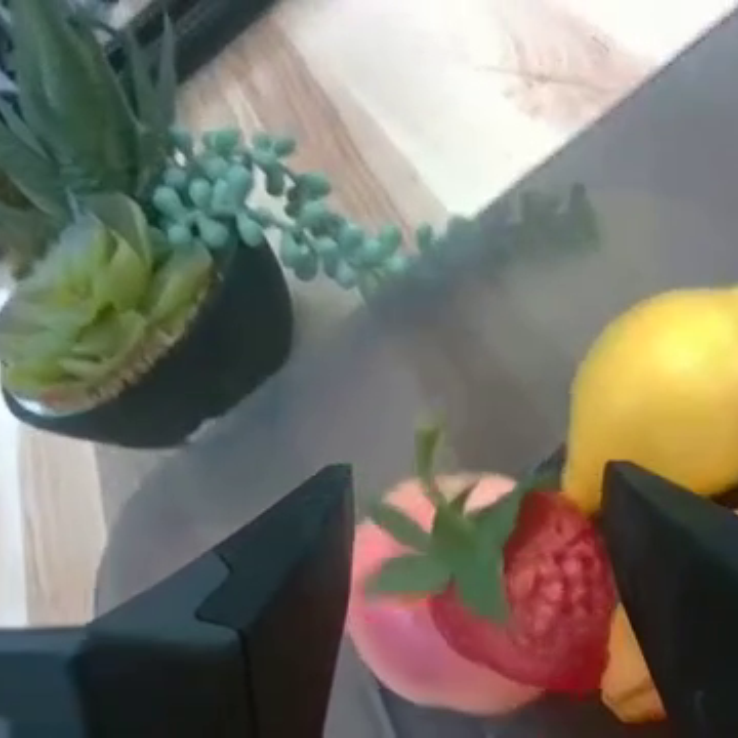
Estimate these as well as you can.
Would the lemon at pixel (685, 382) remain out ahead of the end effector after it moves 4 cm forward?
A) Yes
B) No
B
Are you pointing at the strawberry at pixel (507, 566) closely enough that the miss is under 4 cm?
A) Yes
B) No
A
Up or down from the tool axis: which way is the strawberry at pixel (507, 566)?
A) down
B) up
A
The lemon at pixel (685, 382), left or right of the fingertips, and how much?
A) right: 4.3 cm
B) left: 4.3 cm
A
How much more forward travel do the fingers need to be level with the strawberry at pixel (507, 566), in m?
0.011 m
